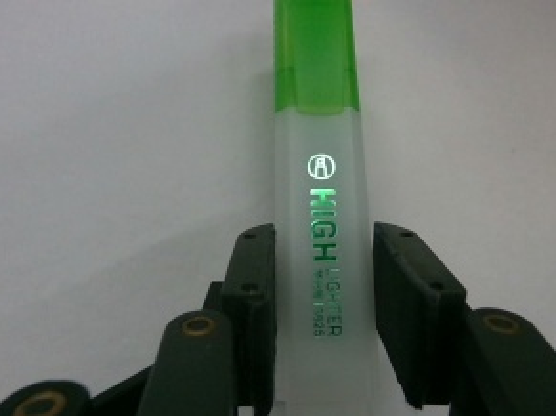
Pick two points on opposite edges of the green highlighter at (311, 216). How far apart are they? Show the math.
Real size ≈ 1.9 cm
Edges: (275, 217), (365, 215)
Size in the image = √((365 − 275)² + (217 − 215)²) = 90 px
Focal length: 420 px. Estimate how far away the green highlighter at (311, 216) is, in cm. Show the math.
Distance = focal length × real size ÷ size in the image = 420 × 1.9 ÷ 90 = 8.9 cm
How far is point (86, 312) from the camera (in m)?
0.115
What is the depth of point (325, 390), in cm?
8.3
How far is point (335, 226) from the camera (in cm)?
8.8
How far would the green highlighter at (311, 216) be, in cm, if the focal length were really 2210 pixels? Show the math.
Distance = focal length × real size ÷ size in the image = 2210 × 1.9 ÷ 90 = 46.7 cm
